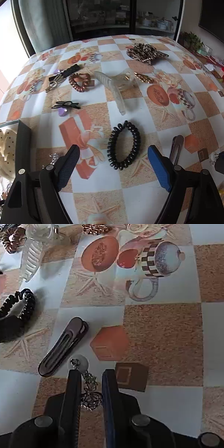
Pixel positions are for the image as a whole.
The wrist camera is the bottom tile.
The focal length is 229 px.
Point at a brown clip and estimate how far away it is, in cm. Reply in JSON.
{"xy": [63, 346], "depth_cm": 18.9}
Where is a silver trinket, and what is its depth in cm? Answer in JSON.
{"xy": [89, 397], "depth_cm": 12.5}
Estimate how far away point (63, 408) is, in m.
0.09
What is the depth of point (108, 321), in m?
0.19
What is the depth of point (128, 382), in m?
0.16
